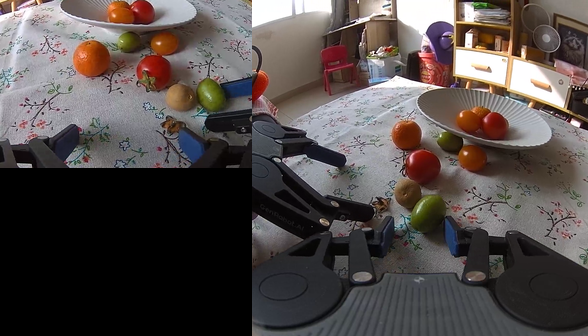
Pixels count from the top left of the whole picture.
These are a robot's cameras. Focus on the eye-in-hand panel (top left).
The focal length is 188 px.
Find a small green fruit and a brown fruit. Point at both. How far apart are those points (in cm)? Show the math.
Small green fruit: pixel (129, 42), depth ≈ 22.3 cm
Brown fruit: pixel (180, 97), depth ≈ 16.0 cm
Offset across the image ≈ 7.7 cm
Depth offset = 22.3 - 16.0 = 6.3 cm
Straight-line distance = √(offset across the image² + depth offset²) = √(7.7² + 6.3²) = 9.9 cm
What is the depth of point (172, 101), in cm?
16.3
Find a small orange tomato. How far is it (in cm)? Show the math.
Pixel: (164, 43)
Opposite edges: (150, 45), (179, 41)
Apparent size = √((179 - 150)² + (45 - 41)²) = 29 px
Real size ≈ 3.7 cm
Depth = focal length · real size / apparent size = 188 · 3.7 / 29 = 24.0 cm
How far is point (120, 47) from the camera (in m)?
0.227
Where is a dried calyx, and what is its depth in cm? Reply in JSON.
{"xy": [172, 124], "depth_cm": 15.6}
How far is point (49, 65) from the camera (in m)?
0.218
